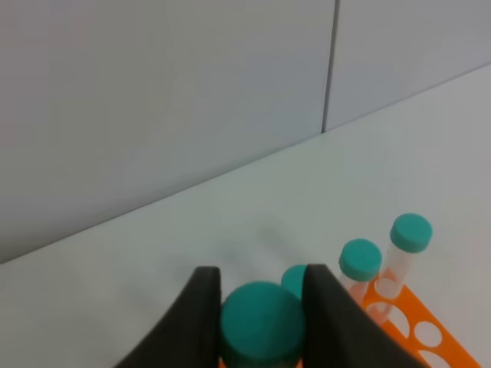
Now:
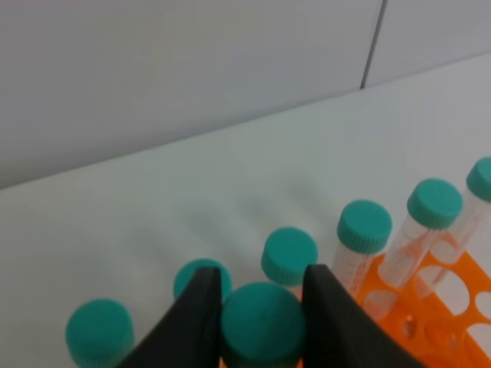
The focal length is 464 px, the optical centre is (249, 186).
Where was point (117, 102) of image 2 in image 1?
[101, 175]
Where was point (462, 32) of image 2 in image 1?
[409, 71]
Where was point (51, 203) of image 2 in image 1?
[50, 271]
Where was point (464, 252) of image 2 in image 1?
[404, 286]
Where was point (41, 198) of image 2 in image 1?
[42, 267]
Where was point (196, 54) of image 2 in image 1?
[166, 127]
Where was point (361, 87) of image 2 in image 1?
[322, 132]
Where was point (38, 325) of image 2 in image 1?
out of view
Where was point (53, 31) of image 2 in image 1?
[39, 129]
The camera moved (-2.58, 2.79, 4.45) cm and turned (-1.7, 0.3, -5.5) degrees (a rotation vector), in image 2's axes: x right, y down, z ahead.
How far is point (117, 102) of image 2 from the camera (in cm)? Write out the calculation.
Match in image 1: (101, 175)
Lens distortion: small
With the camera's turn undone = (101, 175) rotated by (1.7, -0.3, 5.5) degrees = (100, 147)
Parallax in y = 147 - 102 = 45 px
Pixels from centre = 147 - 186 = -39 px
Depth = (focal length * move down - pixels from centre * move ahead) / parallax = (464 * 2.79 - (-39) * 4.45) / 45 = (1294.56 - (-173.55)) / 45 = 1468.11 / 45 = 32.6 cm
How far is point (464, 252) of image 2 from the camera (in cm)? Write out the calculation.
Match in image 1: (404, 286)
Lens distortion: small
With the camera's turn undone = (404, 286) rotated by (1.7, -0.3, 5.5) degrees = (391, 286)
Parallax in x = 391 - 464 = -73 px
Pixels from centre = 391 - 249 = 142 px
Depth = (focal length * move right - pixels from centre * move ahead) / parallax = (464 * (-2.58) - 142 * 4.45) / (-73) = (-1197.12 - 631.9) / (-73) = -1829.02 / (-73) = 25.1 cm
